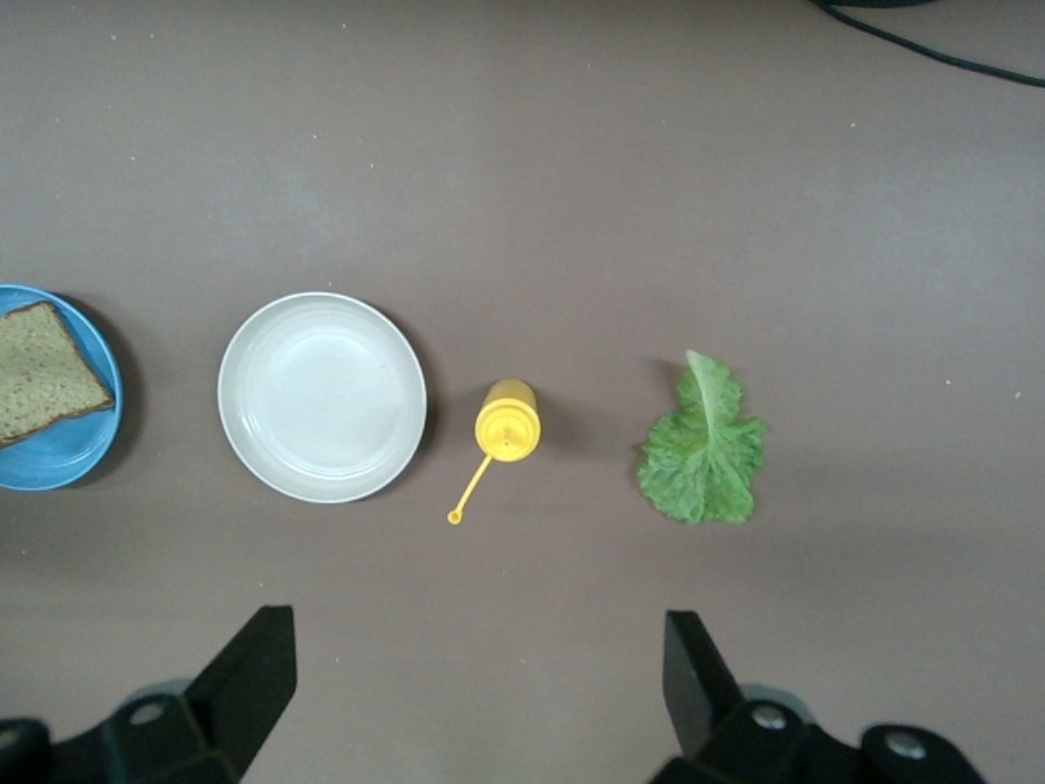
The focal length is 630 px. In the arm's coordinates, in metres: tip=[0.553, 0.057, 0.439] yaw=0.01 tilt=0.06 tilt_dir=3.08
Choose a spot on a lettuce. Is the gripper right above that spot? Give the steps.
Lettuce: at (704, 449)
Going straight down, the gripper lands at: (530, 432)
Offset right in the picture ≈ 0.154 m
Offset up in the picture ≈ -0.040 m
Picture right, in the arm's axes = (cos(yaw), sin(yaw)) = (cos(0.01), sin(0.01)) = (1.000, 0.010)
Picture up, in the arm's axes = (-sin(yaw), cos(yaw)) = (-0.010, 1.000)
Move = offset right × picture right + offset up × picture up = 0.154 × (1.000, 0.010) + (-0.040) × (-0.010, 1.000) = (0.154, -0.038) m
Target = tip + move = (0.553, 0.057) + (0.154, -0.038) = (0.707, 0.019) m
Length of the move = √(0.154² + (-0.038)²) = 0.159 m
Lined up (within 0.02 m)? 0.159 ≥ 0.02, so no
